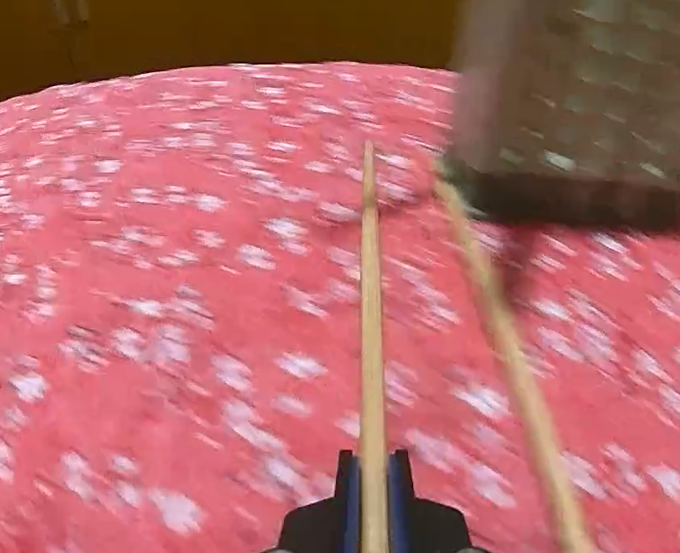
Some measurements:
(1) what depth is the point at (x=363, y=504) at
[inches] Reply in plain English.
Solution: Seen from the camera, the point at (x=363, y=504) lies at a depth of 4.0 in.
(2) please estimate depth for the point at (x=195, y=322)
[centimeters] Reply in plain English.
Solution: In this image, the depth of the point at (x=195, y=322) is roughly 16.0 cm.
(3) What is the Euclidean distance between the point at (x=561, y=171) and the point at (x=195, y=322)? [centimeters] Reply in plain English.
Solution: A straight line from the point at (x=561, y=171) to the point at (x=195, y=322) would be 15.6 cm long.
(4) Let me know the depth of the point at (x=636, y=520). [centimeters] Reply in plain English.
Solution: The estimated depth of the point at (x=636, y=520) from the camera is 11.2 cm.
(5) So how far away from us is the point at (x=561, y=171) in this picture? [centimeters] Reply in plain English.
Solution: The point at (x=561, y=171) appears at a camera distance of 19.4 cm.
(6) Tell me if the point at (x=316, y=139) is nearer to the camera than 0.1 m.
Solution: no
